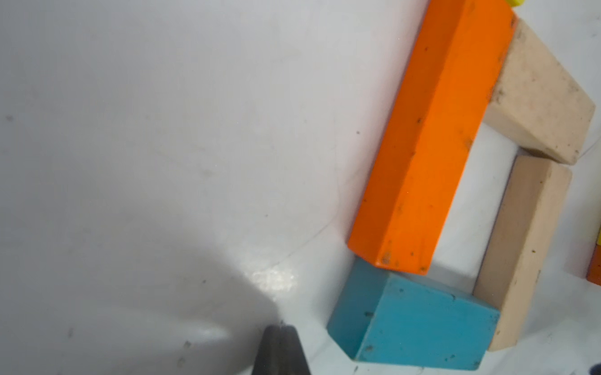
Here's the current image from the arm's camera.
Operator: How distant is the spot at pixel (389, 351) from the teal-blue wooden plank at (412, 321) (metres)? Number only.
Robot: 0.012
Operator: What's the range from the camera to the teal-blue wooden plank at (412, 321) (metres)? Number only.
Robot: 0.109
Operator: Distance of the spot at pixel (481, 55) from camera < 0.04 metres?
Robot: No.
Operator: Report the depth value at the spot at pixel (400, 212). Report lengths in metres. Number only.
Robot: 0.095
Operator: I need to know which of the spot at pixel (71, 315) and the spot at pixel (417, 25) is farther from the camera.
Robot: spot at pixel (417, 25)
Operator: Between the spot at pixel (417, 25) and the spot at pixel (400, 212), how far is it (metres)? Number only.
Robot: 0.056
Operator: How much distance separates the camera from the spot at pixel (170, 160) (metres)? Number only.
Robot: 0.068
